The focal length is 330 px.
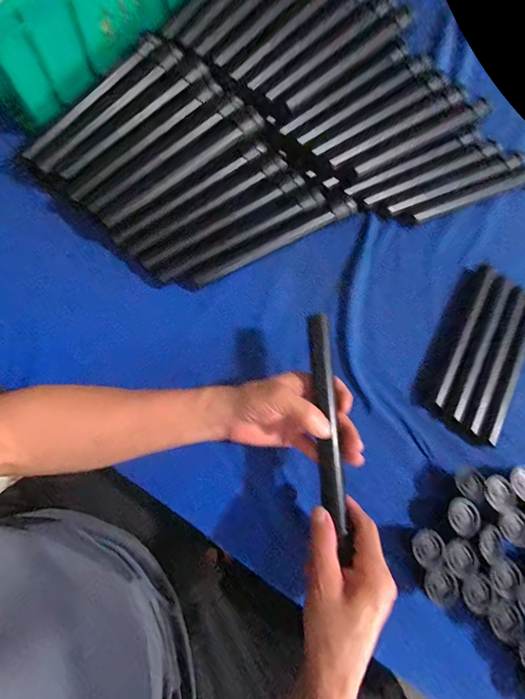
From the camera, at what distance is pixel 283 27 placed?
0.466m

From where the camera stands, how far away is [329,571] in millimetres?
278

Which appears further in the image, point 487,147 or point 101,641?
point 487,147

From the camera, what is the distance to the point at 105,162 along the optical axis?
410 mm

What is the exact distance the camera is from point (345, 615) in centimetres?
26.1

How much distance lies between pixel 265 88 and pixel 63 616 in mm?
620

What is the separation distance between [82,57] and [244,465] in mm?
565

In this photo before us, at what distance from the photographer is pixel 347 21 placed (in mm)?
474

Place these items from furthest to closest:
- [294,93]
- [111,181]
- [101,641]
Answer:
[294,93] > [111,181] > [101,641]

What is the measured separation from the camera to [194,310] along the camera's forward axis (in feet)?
1.406

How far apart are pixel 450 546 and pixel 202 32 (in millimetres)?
716

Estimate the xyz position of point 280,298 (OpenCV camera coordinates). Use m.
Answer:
(0.024, -0.067, 0.436)

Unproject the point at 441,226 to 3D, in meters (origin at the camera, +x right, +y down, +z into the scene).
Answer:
(0.260, -0.179, 0.484)

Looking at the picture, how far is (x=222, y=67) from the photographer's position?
0.452 metres

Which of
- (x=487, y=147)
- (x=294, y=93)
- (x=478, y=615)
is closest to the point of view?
(x=478, y=615)

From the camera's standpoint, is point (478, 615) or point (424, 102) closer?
point (478, 615)

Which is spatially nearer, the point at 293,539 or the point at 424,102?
the point at 293,539

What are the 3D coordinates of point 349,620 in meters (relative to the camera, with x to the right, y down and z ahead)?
(0.068, 0.211, 0.259)

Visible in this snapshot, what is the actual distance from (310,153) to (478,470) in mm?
458

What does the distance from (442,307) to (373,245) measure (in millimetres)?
127

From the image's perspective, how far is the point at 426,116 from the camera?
19.15 inches

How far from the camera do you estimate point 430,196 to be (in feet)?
1.597

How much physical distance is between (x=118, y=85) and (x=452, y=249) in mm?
507
